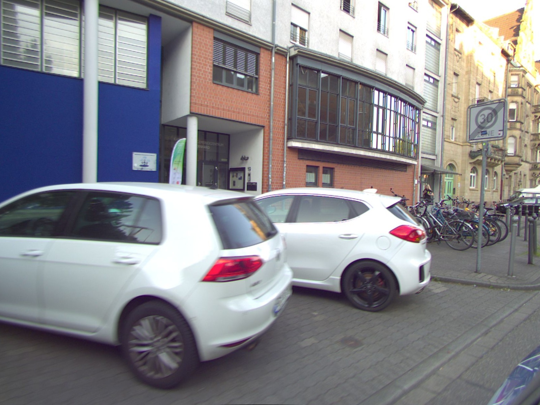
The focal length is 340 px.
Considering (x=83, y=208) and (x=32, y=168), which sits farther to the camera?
(x=32, y=168)

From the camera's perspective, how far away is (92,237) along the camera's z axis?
2.66 meters

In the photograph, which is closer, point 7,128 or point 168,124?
point 7,128

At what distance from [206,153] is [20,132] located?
9856 millimetres

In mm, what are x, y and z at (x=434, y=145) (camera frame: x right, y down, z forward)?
(12872, -4266, 26556)

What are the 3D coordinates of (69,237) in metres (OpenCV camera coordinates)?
(-1.68, 0.28, 2.75)

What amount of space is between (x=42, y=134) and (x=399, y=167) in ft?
65.8

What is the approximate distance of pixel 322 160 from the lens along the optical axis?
17.4m

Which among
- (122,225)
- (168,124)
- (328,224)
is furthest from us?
(168,124)

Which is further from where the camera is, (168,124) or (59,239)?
(168,124)

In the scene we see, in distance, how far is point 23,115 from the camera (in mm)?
10006

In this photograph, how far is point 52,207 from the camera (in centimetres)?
286

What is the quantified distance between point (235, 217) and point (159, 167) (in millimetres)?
10290

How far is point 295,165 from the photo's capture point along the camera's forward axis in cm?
1618

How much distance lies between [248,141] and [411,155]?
39.6 feet

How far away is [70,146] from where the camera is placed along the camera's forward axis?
10652mm

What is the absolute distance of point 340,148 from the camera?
17.0 metres

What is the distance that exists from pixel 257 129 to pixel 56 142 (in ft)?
26.3

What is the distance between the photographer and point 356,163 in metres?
19.3

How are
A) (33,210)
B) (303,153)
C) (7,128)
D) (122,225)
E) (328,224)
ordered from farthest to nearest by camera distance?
(303,153), (7,128), (328,224), (33,210), (122,225)

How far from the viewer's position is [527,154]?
42.7 m

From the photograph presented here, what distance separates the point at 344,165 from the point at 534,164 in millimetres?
39554

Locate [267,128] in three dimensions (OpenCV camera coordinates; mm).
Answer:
(-114, -3187, 14916)
